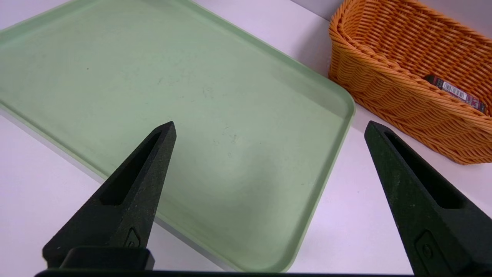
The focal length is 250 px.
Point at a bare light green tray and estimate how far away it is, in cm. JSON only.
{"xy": [191, 77], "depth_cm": 30.7}
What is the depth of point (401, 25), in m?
0.381
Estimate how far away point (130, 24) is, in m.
0.331
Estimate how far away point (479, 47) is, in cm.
35.5
